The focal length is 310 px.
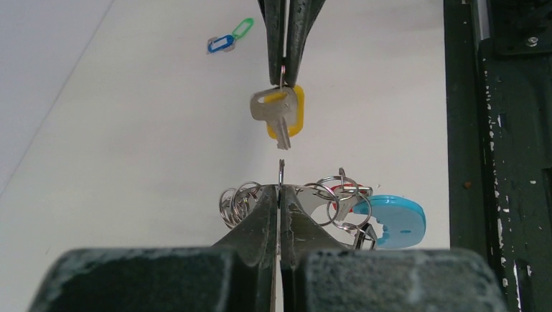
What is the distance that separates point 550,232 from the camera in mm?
265

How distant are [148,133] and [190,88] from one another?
0.10 m

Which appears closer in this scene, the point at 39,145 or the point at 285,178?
the point at 285,178

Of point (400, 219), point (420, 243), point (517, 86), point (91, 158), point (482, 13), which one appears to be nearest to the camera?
point (400, 219)

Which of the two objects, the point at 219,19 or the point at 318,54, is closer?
the point at 318,54

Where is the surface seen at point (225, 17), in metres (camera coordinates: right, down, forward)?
(-0.092, -0.252, 0.565)

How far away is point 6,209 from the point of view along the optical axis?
512mm

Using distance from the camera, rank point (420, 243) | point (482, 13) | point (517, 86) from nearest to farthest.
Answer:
1. point (420, 243)
2. point (517, 86)
3. point (482, 13)

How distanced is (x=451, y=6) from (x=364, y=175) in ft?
0.92

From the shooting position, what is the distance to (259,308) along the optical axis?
54mm

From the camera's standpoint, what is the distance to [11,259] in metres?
0.46

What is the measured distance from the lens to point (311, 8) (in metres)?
0.14

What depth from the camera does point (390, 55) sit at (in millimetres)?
409

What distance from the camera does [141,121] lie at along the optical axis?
509 millimetres

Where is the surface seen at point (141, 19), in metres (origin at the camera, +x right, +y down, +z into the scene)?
(-0.281, -0.286, 0.654)

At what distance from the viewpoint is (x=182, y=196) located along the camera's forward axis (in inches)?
16.32

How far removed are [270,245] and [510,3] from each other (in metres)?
0.46

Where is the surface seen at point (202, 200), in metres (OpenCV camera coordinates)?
(-0.095, 0.058, 0.402)

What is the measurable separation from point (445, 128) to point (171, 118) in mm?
386

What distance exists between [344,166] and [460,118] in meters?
0.14

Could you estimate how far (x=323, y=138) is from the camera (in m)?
0.38

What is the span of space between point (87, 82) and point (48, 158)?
16.7cm
